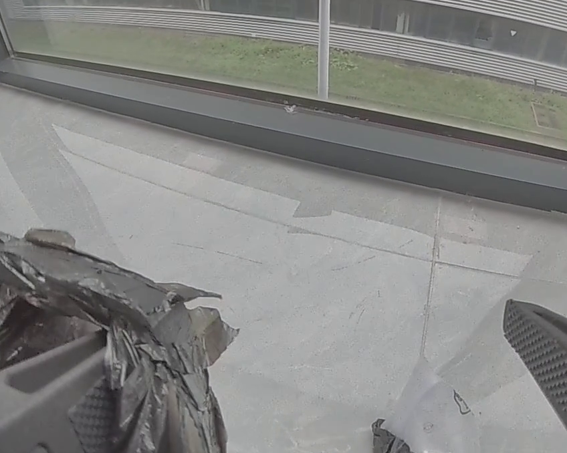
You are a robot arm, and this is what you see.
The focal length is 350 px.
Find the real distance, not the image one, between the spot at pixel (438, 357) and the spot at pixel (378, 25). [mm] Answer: 412 mm
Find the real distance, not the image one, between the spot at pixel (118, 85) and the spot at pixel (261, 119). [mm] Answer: 335 mm
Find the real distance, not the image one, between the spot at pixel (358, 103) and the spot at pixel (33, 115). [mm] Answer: 700 mm
